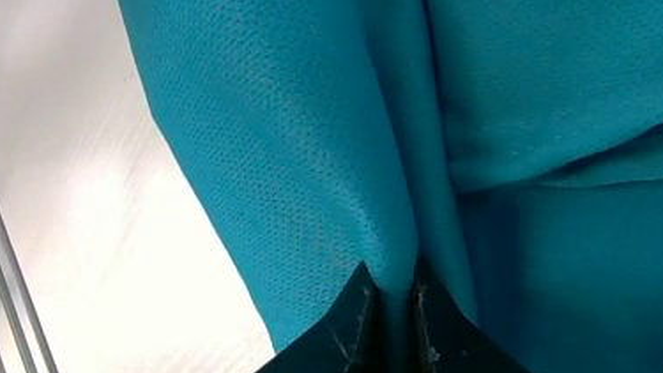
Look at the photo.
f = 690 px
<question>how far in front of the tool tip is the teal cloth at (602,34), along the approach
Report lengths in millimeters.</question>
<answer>31 millimeters.</answer>
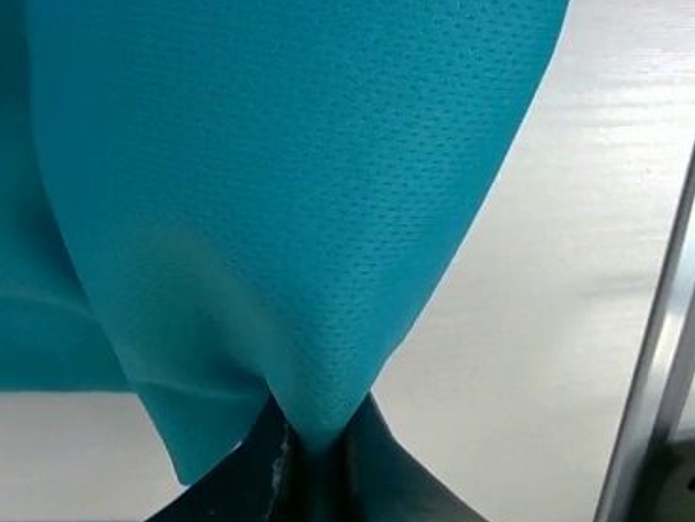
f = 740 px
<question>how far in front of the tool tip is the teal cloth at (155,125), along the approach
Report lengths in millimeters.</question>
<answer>10 millimeters.</answer>
